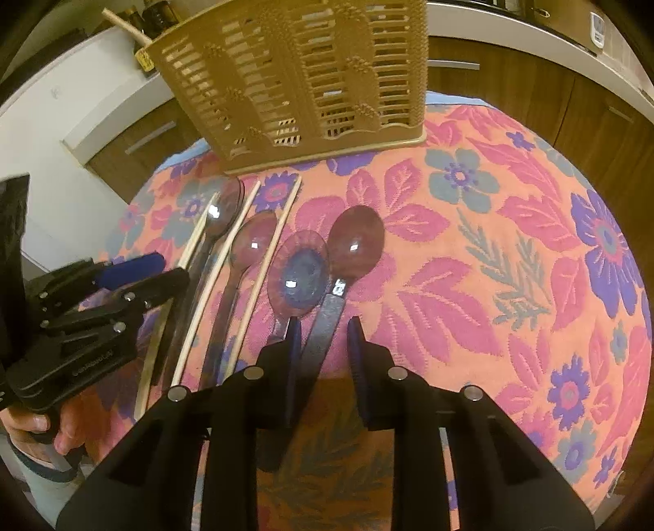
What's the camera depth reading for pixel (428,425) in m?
0.055 metres
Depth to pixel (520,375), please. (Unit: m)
0.097 metres
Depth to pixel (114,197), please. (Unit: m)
0.437 metres
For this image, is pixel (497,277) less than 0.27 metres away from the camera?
Yep
